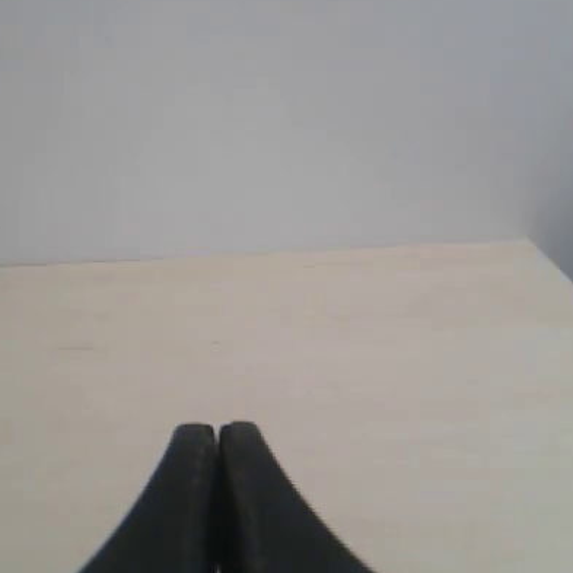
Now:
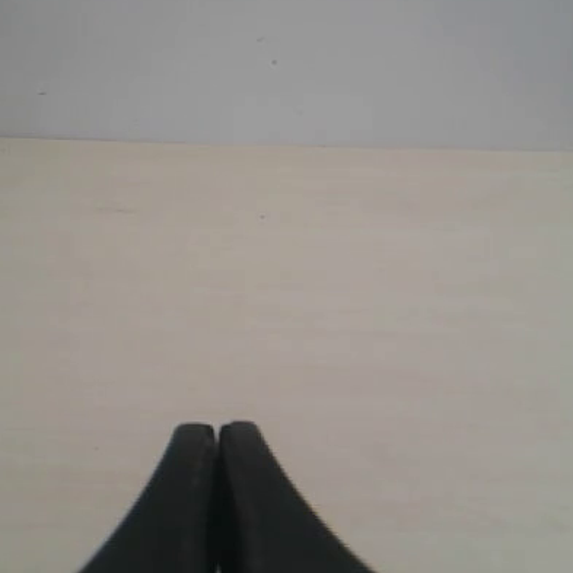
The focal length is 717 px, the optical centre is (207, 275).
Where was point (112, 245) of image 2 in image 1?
[82, 388]
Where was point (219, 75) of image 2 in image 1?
[172, 195]
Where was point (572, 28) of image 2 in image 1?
[493, 134]
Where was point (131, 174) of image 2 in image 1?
[96, 298]
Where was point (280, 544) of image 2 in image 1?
on the gripper
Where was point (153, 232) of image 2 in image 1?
[120, 368]
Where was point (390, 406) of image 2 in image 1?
hidden
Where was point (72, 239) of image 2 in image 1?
[44, 384]
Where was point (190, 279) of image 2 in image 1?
[156, 421]
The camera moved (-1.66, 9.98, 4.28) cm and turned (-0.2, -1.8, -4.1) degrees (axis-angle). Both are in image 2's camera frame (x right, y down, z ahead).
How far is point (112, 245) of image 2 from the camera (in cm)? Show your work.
Same point in image 1: (82, 388)
Lens distortion: small
With the camera's turn undone = (82, 388) rotated by (0.2, 1.8, 4.1) degrees = (98, 376)
Parallax in y = 376 − 245 = 131 px
Pixels from centre = 376 − 275 = 101 px
Depth = (focal length × move down − pixels from centre × move ahead) / parallax = (717 × 9.98 − 101 × 4.28) / 131 = (7155.66 − 432.28) / 131 = 6723.38 / 131 = 51.3 cm
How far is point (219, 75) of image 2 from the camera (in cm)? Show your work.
Same point in image 1: (172, 195)
Lens distortion: small
With the camera's turn undone = (172, 195) rotated by (0.2, 1.8, 4.1) degrees = (200, 191)
Parallax in y = 191 − 75 = 116 px
Pixels from centre = 191 − 275 = -84 px
Depth = (focal length × move down − pixels from centre × move ahead) / parallax = (717 × 9.98 − (-84) × 4.28) / 116 = (7155.66 − (-359.52)) / 116 = 7515.18 / 116 = 64.8 cm
